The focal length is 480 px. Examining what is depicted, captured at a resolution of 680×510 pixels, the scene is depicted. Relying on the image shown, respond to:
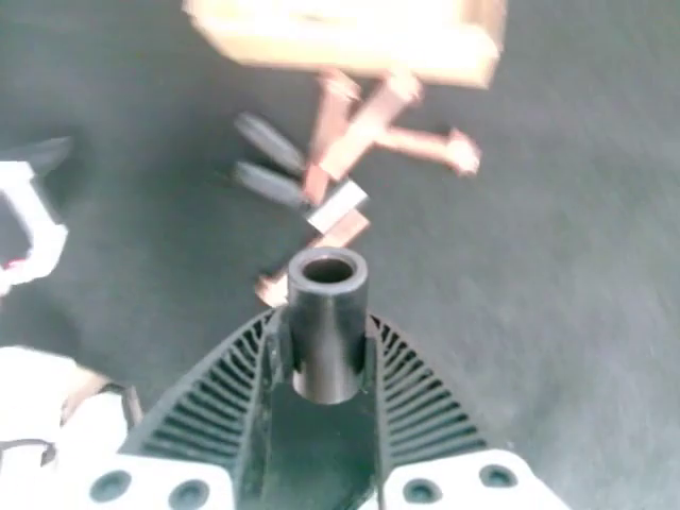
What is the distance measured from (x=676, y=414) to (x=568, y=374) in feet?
0.184

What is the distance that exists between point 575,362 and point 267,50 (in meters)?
0.247

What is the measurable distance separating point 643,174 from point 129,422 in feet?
1.077

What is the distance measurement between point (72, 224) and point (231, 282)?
4.52 inches

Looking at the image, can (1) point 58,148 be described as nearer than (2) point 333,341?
No

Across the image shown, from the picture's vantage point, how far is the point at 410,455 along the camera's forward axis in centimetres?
8.4

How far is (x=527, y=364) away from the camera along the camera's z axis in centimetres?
26.5

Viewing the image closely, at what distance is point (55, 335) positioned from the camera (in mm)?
307

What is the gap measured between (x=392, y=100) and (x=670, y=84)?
15.6cm

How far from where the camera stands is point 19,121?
0.331m

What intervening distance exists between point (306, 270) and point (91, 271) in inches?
9.36

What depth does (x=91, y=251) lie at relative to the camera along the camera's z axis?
1.020 feet

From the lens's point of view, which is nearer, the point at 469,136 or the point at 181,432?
the point at 181,432

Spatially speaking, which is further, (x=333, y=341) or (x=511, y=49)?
(x=511, y=49)

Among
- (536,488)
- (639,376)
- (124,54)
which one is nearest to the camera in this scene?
(536,488)

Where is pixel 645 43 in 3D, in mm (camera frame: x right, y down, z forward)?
(177, -117, 274)

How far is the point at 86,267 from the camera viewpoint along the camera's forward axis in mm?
310

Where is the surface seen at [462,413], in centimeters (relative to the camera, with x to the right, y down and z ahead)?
(2.4, 3.2, 9.3)

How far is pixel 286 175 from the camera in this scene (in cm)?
29.6

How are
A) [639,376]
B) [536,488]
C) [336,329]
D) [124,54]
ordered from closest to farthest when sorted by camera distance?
[536,488] < [336,329] < [639,376] < [124,54]

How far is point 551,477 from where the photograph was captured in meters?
0.255

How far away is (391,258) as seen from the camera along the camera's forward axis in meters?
0.283

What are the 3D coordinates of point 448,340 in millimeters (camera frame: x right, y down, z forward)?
(64, 52, 273)
